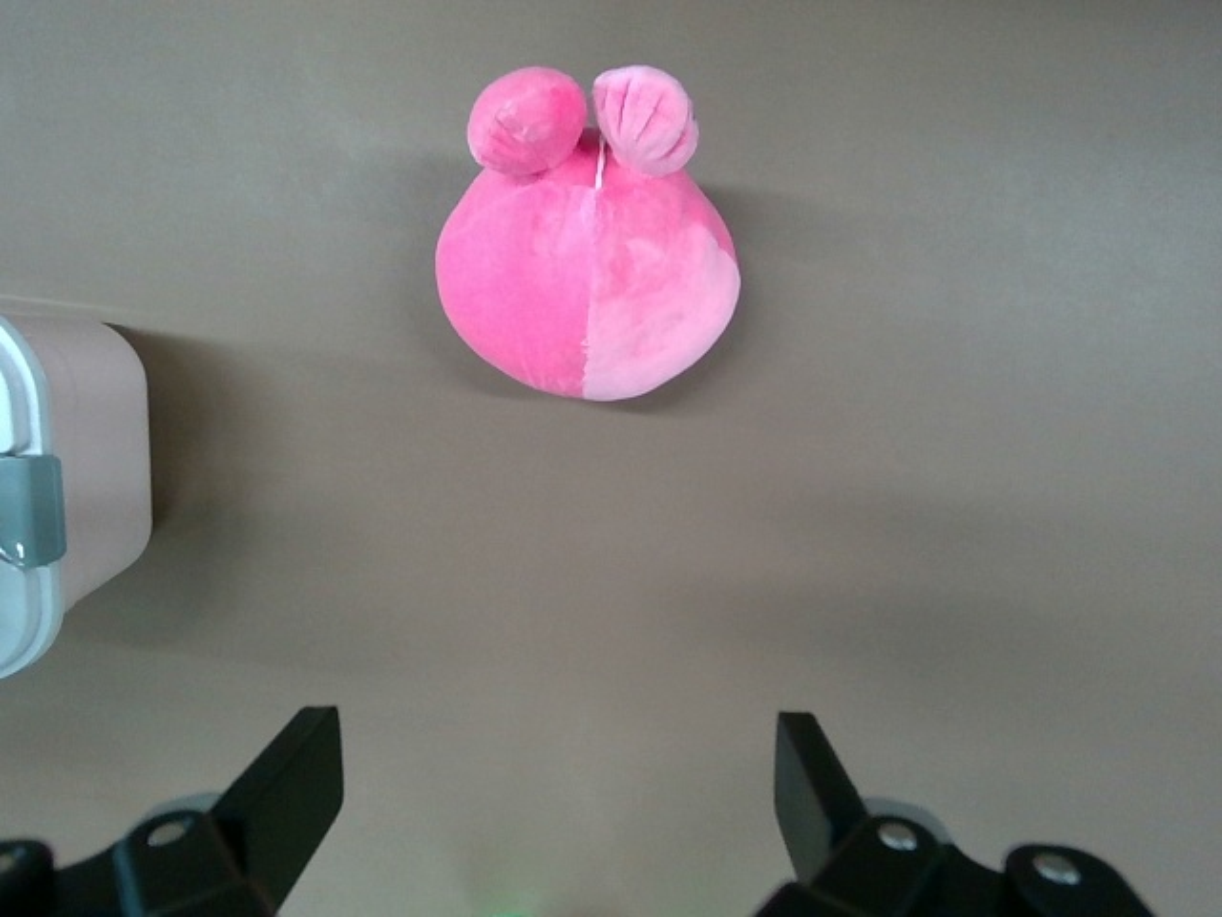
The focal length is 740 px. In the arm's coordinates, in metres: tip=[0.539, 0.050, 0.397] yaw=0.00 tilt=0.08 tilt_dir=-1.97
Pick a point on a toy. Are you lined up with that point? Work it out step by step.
Toy: at (587, 258)
Where the gripper would land: (612, 439)
Error right in the picture: about -0.008 m
Error up in the picture: about 0.120 m
Picture right, in the arm's axes = (cos(yaw), sin(yaw)) = (cos(0.00), sin(0.00)) = (1.000, 0.000)
Picture up, in the arm's axes = (-sin(yaw), cos(yaw)) = (0.000, 1.000)
Move = error right * picture right + error up * picture up = -0.008 * (1.000, 0.000) + 0.120 * (0.000, 1.000) = (-0.008, 0.120) m
New position = tip + move = (0.539, 0.050) + (-0.008, 0.120) = (0.531, 0.170) m
Length of the move = sqrt((-0.008)^2 + 0.120^2) = 0.120 m
Lined up (within 0.02 m)? 0.120 >= 0.02, so no
